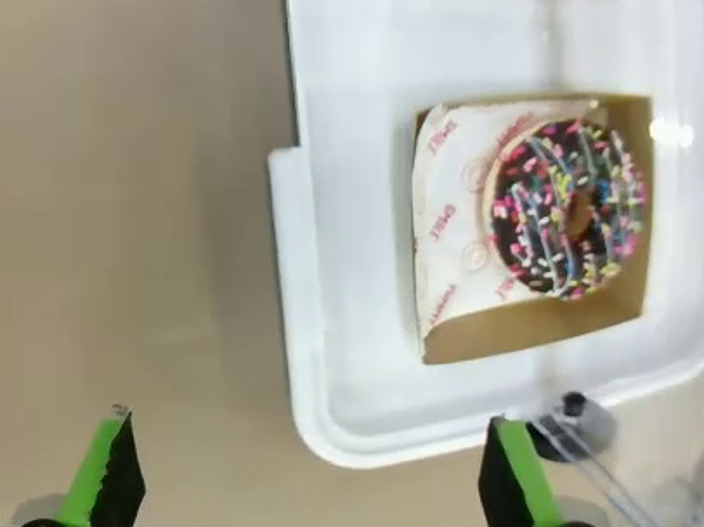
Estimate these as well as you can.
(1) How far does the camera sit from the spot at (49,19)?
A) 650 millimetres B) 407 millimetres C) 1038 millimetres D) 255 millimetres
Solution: D
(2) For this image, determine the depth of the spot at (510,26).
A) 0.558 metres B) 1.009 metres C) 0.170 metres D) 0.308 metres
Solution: D
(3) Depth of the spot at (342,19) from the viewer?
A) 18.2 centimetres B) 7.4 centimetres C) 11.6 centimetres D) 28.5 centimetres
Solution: D
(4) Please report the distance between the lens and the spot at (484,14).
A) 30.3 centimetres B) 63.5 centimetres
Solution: A
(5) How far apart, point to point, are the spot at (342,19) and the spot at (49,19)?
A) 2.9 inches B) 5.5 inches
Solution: B
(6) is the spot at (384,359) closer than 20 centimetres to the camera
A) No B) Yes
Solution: A
